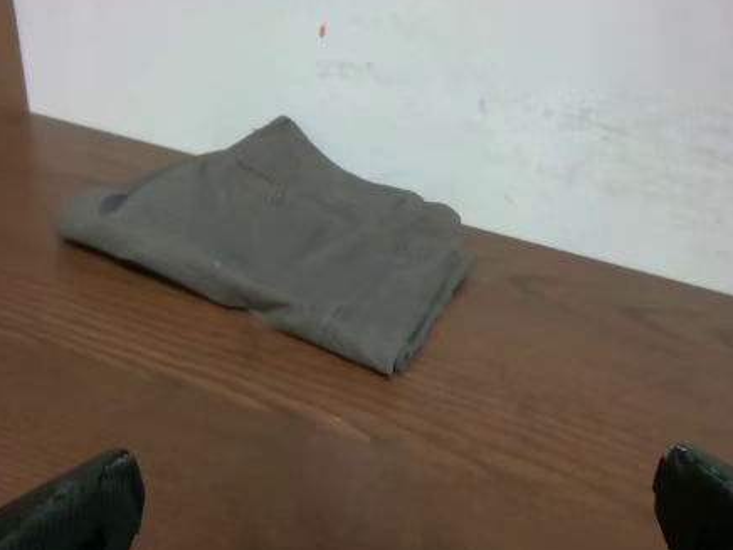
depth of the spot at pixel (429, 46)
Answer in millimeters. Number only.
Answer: 527
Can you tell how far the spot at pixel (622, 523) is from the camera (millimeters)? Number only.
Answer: 295
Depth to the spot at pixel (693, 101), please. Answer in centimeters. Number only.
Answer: 49.4
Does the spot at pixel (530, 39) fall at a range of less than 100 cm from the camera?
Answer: Yes.
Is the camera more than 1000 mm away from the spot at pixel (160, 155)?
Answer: No.
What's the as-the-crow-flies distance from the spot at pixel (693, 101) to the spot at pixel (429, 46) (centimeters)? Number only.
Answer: 25.4
